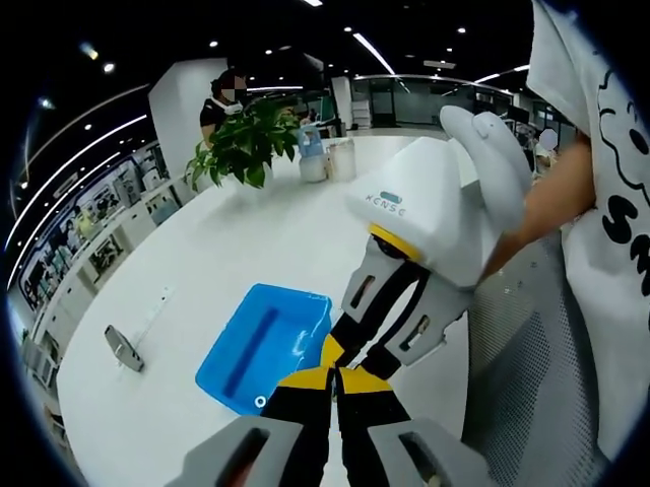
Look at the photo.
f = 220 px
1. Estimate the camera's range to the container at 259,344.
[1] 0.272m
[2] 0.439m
1
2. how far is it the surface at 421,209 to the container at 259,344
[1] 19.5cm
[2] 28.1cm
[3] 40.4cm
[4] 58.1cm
2
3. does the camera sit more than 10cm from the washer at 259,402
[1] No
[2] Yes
2
